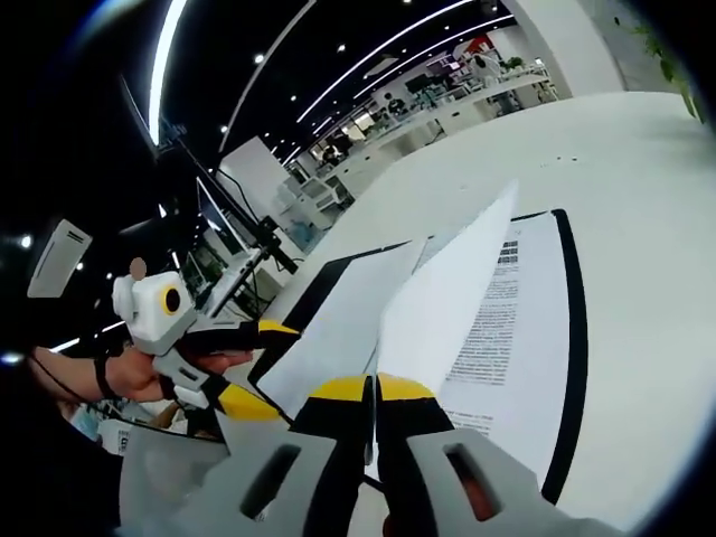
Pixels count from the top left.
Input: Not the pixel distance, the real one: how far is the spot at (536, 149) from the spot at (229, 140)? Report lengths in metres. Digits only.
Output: 5.106
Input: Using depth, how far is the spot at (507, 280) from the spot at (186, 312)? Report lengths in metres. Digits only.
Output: 0.322
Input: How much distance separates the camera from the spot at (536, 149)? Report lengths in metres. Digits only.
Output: 0.336
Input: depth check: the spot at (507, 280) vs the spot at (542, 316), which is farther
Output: spot at (507, 280)
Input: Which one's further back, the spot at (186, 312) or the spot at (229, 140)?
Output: spot at (229, 140)
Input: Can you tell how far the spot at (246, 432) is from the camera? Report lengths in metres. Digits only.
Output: 0.266
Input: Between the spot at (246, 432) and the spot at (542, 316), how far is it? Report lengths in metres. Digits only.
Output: 0.400
